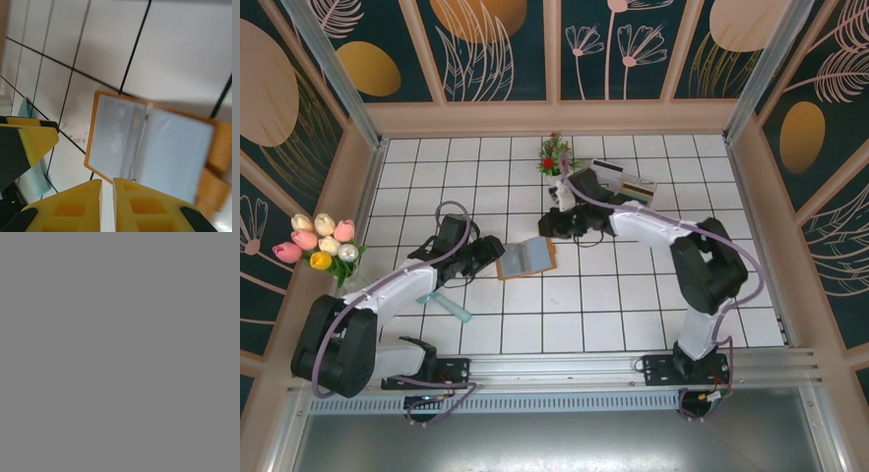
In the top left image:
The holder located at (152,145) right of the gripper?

Yes.

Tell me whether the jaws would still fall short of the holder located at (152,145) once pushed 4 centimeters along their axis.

Yes.

